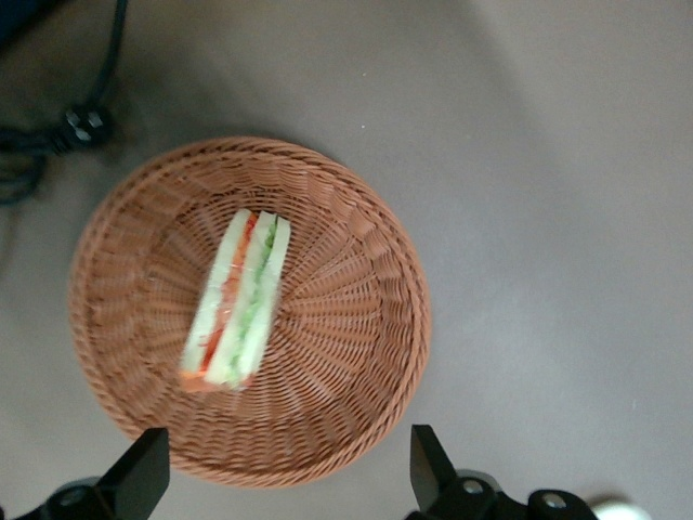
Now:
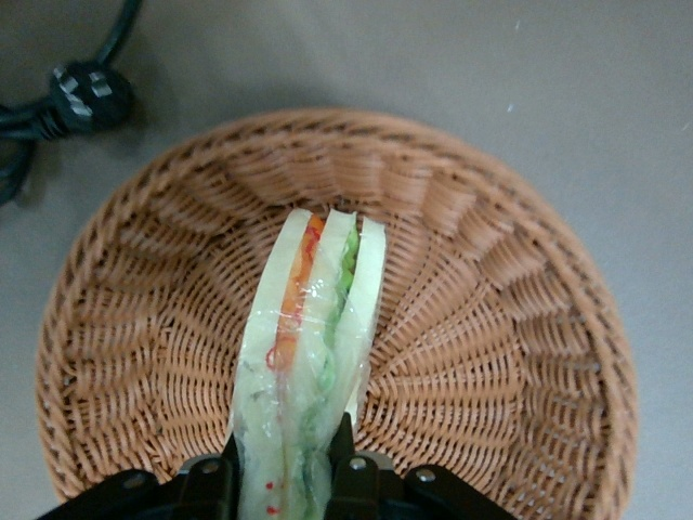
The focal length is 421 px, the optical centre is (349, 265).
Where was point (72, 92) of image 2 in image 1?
[76, 125]
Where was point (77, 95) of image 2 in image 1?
[80, 127]
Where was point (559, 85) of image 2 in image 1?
[392, 111]
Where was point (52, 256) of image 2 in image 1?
[63, 234]
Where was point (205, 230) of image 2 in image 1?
[172, 212]
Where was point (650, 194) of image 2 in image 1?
[451, 178]
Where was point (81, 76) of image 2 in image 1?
[82, 114]
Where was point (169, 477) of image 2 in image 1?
[157, 377]
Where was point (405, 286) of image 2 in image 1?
[302, 242]
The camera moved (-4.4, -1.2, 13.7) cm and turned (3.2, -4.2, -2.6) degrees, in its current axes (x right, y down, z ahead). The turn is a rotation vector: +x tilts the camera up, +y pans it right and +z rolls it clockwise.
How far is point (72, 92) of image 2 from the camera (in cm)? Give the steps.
Same point in image 1: (76, 125)
Lens distortion: small
Without the rotation = (76, 125) rotated by (-3.2, 4.2, 2.6) degrees = (128, 145)
Disparity in x = 128 - 72 = 56 px
Pixels from centre = 128 - 349 = -221 px
Depth = (focal length * move right - pixels from centre * move ahead) / disparity = (421 * (-4.4) - (-221) * 13.7) / 56 = (-1852.4 - (-3027.7)) / 56 = 1175.3 / 56 = 21.0 cm
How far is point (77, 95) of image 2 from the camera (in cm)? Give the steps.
Same point in image 1: (80, 127)
Lens distortion: small
Without the rotation = (80, 127) rotated by (-3.2, 4.2, 2.6) degrees = (131, 147)
Disparity in x = 131 - 77 = 54 px
Pixels from centre = 131 - 349 = -218 px
Depth = (focal length * move right - pixels from centre * move ahead) / disparity = (421 * (-4.4) - (-218) * 13.7) / 54 = (-1852.4 - (-2986.6)) / 54 = 1134.2 / 54 = 21.0 cm
